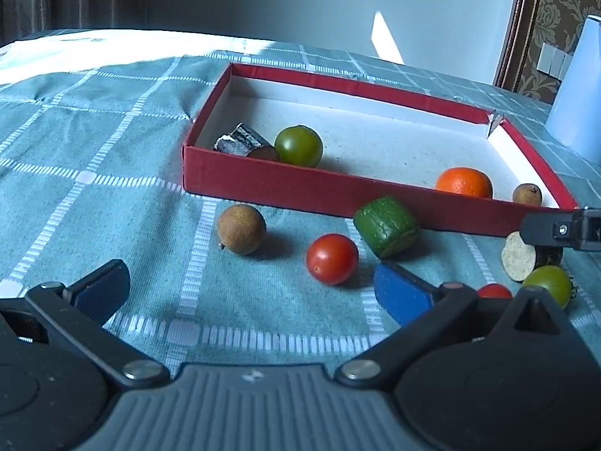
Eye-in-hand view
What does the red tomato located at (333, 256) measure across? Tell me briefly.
Approximately 25 millimetres.
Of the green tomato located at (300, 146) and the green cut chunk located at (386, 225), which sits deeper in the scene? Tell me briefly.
The green tomato.
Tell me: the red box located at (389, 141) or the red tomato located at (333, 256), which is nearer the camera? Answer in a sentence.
It's the red tomato.
